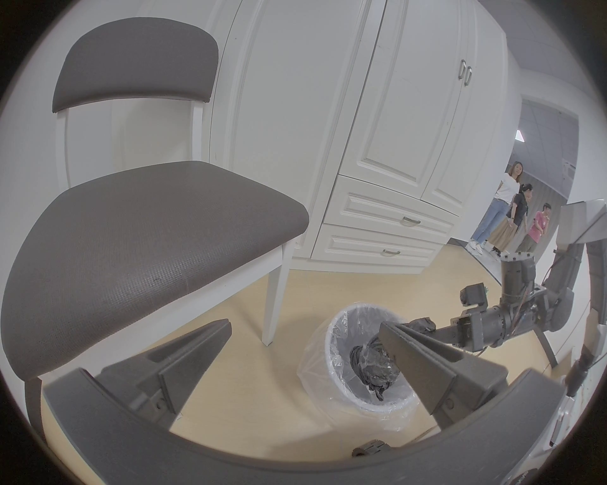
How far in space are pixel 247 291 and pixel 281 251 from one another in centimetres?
43.7

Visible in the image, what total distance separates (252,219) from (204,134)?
424 millimetres

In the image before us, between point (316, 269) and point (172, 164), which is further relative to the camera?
point (316, 269)

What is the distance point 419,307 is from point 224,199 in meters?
0.945

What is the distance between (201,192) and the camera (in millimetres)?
189

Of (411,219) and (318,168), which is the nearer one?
(318,168)

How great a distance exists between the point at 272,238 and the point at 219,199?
9.0cm

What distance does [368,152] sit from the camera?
46.7cm

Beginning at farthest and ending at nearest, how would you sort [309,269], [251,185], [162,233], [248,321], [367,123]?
1. [309,269]
2. [248,321]
3. [367,123]
4. [251,185]
5. [162,233]

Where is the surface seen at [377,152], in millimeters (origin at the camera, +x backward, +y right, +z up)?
(-467, 244, 299)

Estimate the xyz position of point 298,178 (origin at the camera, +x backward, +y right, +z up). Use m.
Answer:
(-0.494, -0.013, 0.205)

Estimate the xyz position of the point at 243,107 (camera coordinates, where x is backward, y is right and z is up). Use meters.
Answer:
(-0.348, -0.161, 0.369)

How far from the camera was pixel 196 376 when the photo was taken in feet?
0.179

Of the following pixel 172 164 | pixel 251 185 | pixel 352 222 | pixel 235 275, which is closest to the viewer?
pixel 235 275

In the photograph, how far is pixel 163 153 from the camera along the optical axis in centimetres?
36.3

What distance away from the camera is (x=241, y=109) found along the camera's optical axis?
0.350 metres

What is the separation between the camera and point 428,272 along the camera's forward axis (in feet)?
3.247

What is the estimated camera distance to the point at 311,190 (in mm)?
525

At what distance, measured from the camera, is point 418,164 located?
1.647 feet

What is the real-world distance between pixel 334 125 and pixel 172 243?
496 mm

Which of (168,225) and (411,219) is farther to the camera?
(411,219)

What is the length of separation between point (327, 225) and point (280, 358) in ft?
1.571

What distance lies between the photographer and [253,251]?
5.49 inches
